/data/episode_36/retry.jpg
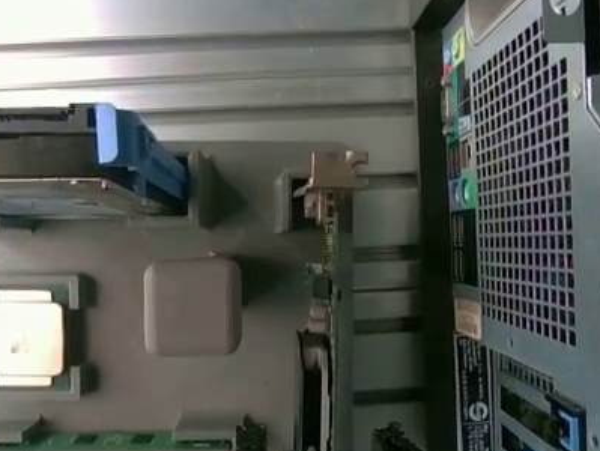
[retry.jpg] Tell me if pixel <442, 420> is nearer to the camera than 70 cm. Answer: yep
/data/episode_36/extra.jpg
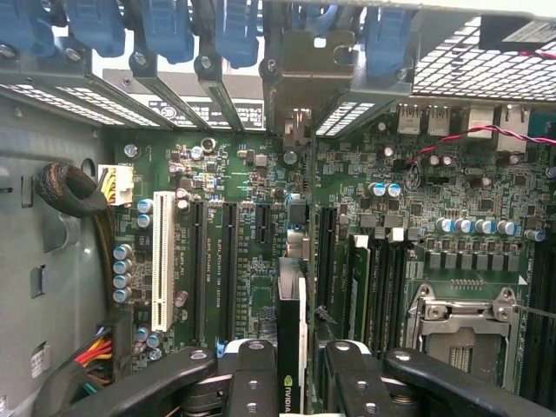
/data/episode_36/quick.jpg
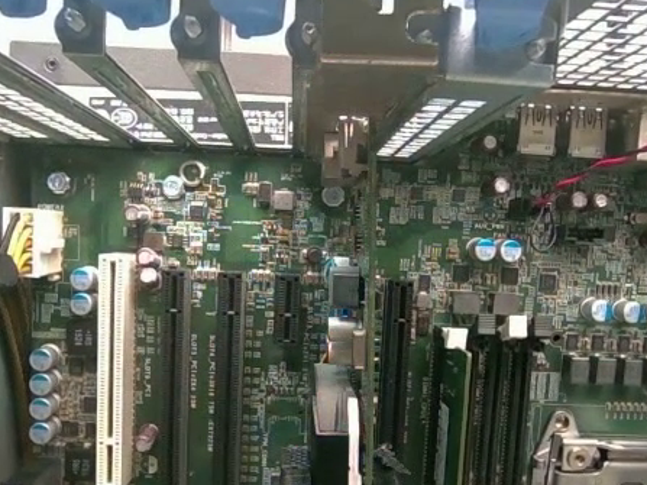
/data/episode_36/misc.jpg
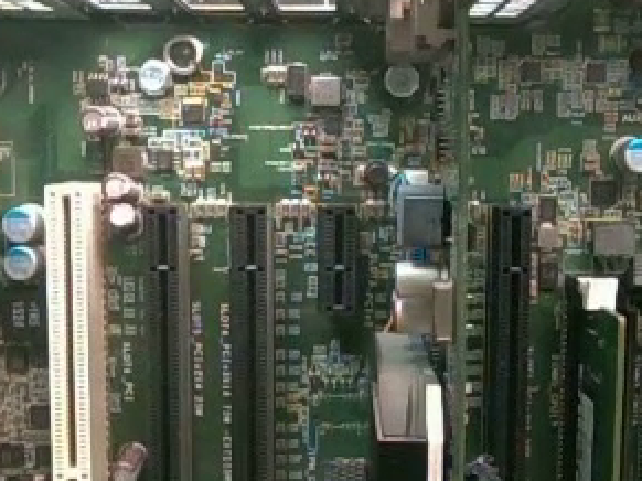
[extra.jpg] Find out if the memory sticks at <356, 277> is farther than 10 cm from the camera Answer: yep
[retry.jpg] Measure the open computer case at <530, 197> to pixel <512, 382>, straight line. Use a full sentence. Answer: The vector from the open computer case at <530, 197> to pixel <512, 382> has a length of 11.2 cm.
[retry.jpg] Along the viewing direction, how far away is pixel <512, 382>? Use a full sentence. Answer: Pixel <512, 382> has a depth from the camera of 28.7 cm.
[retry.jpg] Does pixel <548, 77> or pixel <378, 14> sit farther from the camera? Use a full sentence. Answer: Depth comparison of pixel <548, 77> and pixel <378, 14>: the farther is pixel <378, 14>.
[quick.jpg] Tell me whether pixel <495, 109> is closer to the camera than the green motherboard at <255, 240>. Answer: yep
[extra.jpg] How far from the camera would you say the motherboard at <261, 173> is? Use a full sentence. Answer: The motherboard at <261, 173> appears at a camera distance of 21.7 cm.
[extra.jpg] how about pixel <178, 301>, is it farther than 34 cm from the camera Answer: nope
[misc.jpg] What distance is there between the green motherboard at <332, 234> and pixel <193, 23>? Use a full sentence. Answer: The Euclidean distance from the green motherboard at <332, 234> to pixel <193, 23> measures 6.0 cm.
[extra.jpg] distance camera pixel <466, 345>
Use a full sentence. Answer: As far as I can tell, pixel <466, 345> is 22.6 cm from the camera.
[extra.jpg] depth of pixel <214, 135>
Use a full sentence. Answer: Pixel <214, 135> is at a depth of 21.5 cm.
